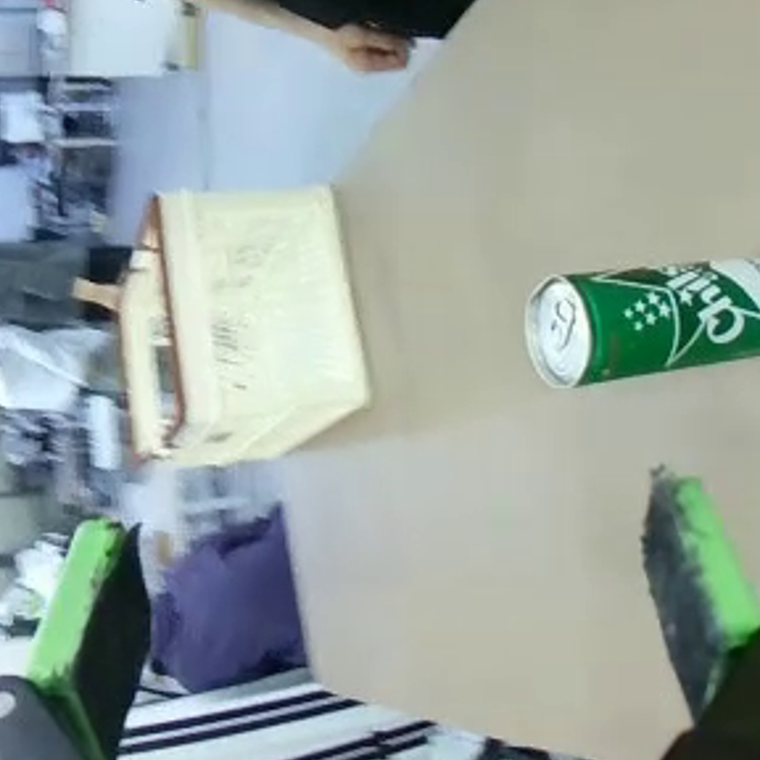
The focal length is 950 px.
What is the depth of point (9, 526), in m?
5.84
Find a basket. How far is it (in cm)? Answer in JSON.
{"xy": [262, 299], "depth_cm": 99.2}
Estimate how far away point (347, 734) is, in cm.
164.6
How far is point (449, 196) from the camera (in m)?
0.82
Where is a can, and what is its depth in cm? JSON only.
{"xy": [658, 323], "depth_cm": 43.2}
